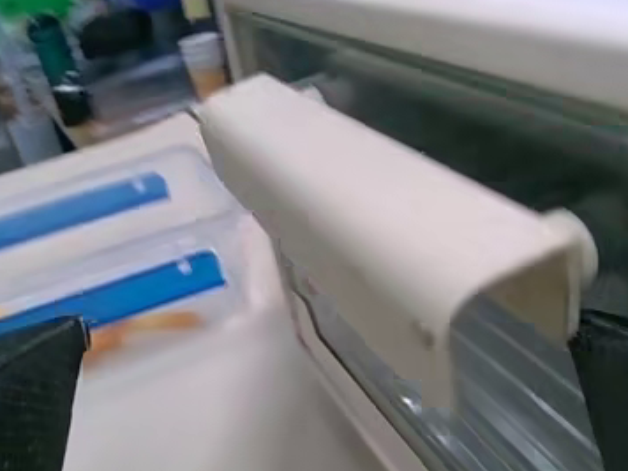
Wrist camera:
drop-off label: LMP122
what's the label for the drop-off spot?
LMP122
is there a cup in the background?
Yes, there's a cup in the background.
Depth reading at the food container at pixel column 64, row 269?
About 341 millimetres from the camera.
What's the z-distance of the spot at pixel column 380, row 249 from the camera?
Roughly 101 millimetres from the viewpoint.
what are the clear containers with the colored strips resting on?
The clear containers are on the white tabletop.
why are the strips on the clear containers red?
They're blue, not red.
